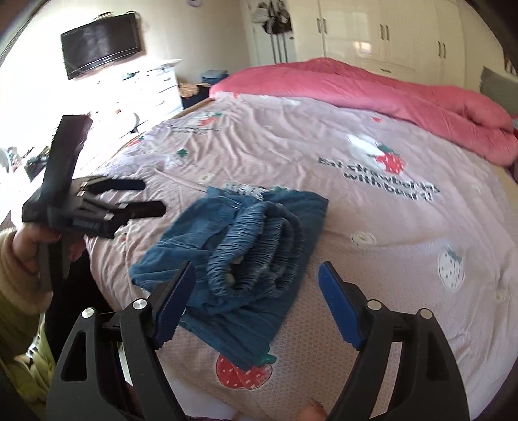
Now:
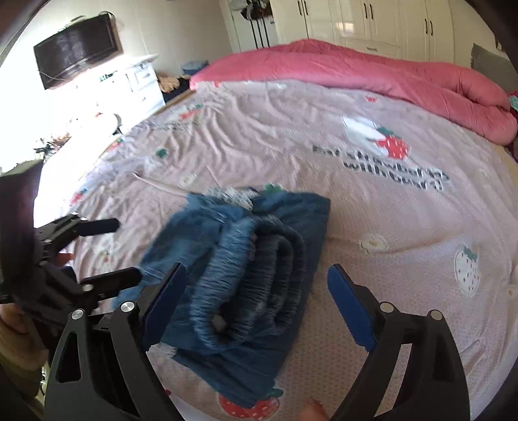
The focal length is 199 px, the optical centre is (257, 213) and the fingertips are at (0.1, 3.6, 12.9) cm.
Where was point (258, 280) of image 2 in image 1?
[264, 249]
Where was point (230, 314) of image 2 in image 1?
[240, 273]
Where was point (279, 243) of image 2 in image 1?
[283, 223]
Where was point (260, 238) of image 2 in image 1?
[268, 219]
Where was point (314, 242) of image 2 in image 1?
[311, 231]
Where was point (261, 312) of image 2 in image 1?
[265, 272]
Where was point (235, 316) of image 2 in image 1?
[244, 273]
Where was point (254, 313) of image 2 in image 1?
[260, 271]
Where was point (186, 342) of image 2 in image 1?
[198, 298]
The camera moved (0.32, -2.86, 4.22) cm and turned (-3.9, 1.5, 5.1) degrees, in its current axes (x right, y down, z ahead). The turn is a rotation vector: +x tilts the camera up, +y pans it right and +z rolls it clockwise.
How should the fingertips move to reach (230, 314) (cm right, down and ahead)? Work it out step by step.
Same point in image 1: (240, 273)
Lens distortion: too large to triangulate
Depth ≈ 12.3 cm
Right of the camera ≈ -1.8 cm
Down from the camera ≈ 7.0 cm
Offset = (right, down, depth) − fingertips = (-1.8, 7.0, 12.3) − (0.1, 3.6, 12.9) = (-1.9, 3.4, -0.6) cm
Would closing now pinch that exact spot? no
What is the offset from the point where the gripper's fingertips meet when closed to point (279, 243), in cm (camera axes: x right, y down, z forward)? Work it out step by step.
Same point in image 1: (283, 223)
Lens distortion: small
Corrected for the turn = (283, 223) rotated by (3.9, -1.5, -5.1) degrees = (278, 207)
Shift in y = 207 − 243 = -36 px
Pixels from centre = 207 − 213 = -6 px
Depth = (focal length × move down − pixels from centre × move ahead) ÷ shift = (199 × (-2.86) − (-6) × 4.22) ÷ (-36) = (-569.14 − (-25.32)) ÷ (-36) = -543.82 ÷ (-36) = 15.1 cm
Right of the camera = (x − centre x) × depth ÷ focal length = (279 − 257) × 15.1 ÷ 199 = 1.7 cm
Down from the camera = (y − centre y) × depth ÷ focal length = (243 − 213) × 15.1 ÷ 199 = 2.3 cm
Offset = (right, down, depth) − fingertips = (1.7, 2.3, 15.1) − (0.1, 3.6, 12.9) = (1.6, -1.3, 2.2) cm
Would closing now pinch that exact spot? no
